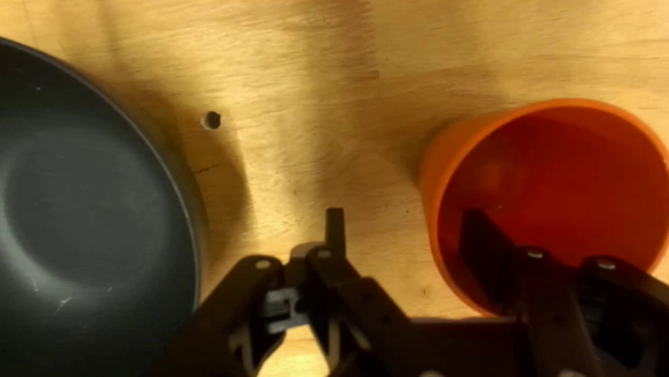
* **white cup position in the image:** White cup not found
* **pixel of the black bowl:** (83,199)
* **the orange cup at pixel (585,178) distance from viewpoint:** 6 in
